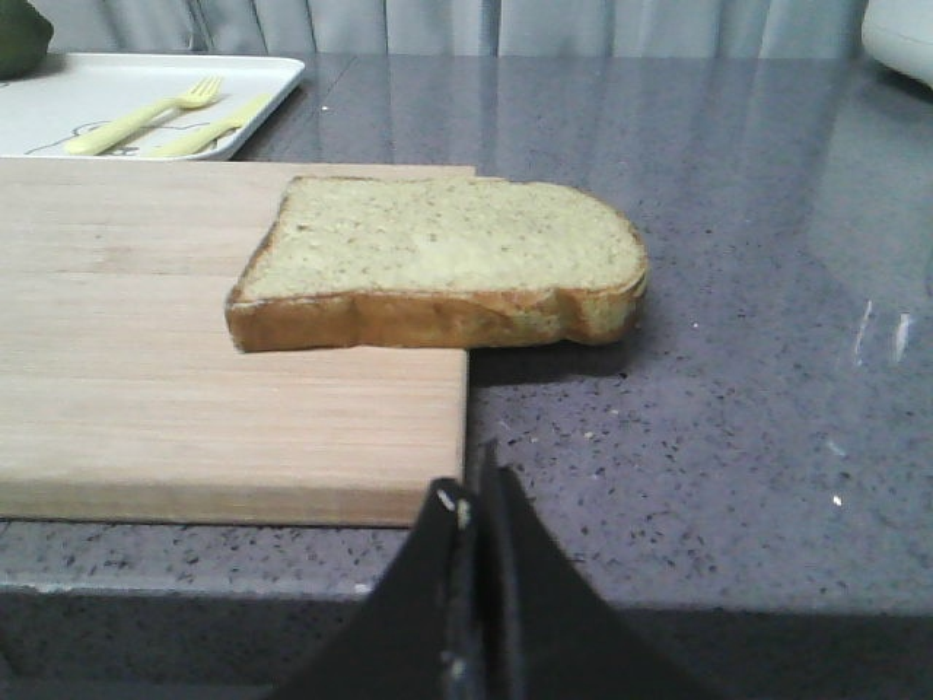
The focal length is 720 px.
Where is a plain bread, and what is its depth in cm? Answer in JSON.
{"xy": [439, 261], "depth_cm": 25.1}
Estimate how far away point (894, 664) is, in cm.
17.7
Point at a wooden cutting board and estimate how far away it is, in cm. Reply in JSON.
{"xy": [177, 366], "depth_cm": 22.5}
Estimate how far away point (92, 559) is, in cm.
18.1
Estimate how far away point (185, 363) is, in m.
0.227
